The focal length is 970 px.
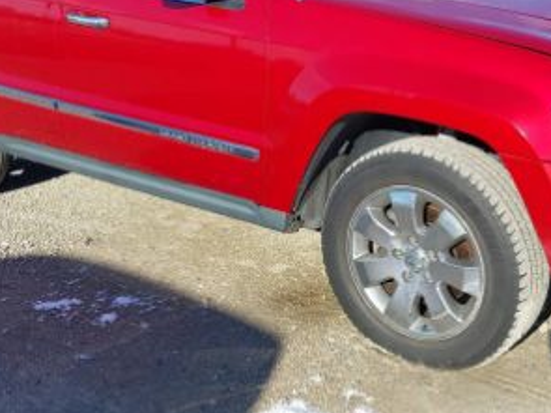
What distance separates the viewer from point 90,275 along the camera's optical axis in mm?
4457

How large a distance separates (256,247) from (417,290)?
1373 mm

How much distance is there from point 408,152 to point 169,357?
46.3 inches

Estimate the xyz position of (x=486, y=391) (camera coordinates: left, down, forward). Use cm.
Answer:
(-73, 63, 342)

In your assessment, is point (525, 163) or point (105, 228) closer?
point (525, 163)

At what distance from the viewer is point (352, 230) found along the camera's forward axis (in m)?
3.59

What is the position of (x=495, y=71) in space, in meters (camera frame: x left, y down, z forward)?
(-0.71, -0.43, 3.10)

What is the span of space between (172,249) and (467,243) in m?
1.79

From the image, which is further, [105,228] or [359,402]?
[105,228]

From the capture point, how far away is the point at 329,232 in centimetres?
366

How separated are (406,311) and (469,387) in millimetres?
343

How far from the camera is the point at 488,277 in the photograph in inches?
128

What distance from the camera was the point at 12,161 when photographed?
17.9ft

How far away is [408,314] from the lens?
3.56m

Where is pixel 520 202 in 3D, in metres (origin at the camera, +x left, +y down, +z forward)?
(-0.81, -0.01, 3.20)

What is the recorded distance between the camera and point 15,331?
3938 millimetres

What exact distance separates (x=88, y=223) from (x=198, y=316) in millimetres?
1323

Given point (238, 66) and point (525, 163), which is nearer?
point (525, 163)

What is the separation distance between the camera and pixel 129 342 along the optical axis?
381 centimetres

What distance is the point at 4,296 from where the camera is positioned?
14.0 ft

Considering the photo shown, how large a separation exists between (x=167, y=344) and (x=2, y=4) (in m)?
1.92

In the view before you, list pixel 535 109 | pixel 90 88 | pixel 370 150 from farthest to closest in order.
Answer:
pixel 90 88
pixel 370 150
pixel 535 109

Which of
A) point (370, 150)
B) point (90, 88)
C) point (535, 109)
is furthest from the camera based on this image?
point (90, 88)
